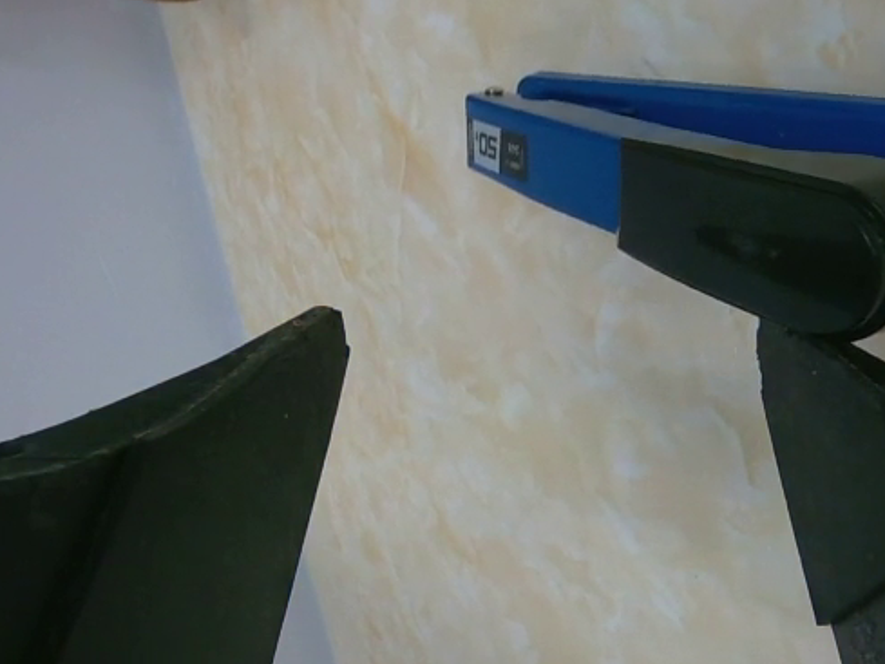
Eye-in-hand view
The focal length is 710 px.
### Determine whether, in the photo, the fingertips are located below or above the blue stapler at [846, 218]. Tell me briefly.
The fingertips appear below the blue stapler at [846, 218] in the photo.

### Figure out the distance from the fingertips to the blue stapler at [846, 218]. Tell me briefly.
approx 65 millimetres

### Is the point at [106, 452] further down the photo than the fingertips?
yes

